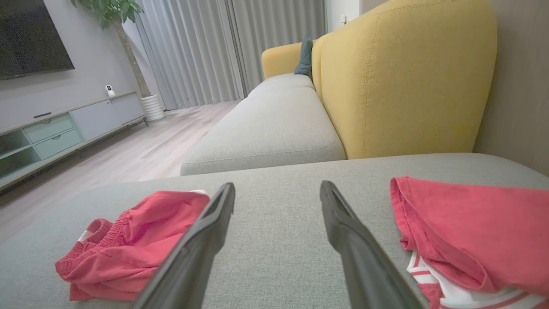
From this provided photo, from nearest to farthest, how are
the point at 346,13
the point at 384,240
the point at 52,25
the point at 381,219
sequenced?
the point at 384,240, the point at 381,219, the point at 346,13, the point at 52,25

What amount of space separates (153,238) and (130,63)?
3717mm

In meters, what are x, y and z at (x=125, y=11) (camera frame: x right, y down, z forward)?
(-1.945, -2.088, 2.645)

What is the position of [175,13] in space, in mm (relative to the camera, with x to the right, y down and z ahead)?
(-1560, -2496, 3241)

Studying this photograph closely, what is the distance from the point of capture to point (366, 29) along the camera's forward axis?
481 mm

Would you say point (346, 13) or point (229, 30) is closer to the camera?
point (346, 13)

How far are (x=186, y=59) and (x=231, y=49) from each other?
81.9 centimetres

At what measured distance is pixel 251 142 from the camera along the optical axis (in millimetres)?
714

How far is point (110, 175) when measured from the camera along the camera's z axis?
1.634 metres

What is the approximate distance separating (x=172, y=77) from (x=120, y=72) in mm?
886

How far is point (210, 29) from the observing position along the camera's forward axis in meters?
3.309

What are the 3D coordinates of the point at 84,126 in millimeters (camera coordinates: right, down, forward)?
(-1953, -460, 2108)

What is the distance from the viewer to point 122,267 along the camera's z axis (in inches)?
9.41

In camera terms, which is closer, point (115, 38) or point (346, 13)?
point (346, 13)

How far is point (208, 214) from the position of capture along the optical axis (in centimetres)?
8.8

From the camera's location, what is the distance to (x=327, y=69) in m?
1.068

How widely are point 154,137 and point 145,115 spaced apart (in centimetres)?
86.7

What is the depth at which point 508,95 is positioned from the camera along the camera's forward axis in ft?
1.405

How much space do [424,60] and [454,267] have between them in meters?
0.436

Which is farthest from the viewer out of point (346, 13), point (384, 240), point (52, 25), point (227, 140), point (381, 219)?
point (52, 25)

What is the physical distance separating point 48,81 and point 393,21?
3.130 meters

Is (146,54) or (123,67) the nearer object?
(123,67)

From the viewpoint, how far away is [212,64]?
11.680 feet
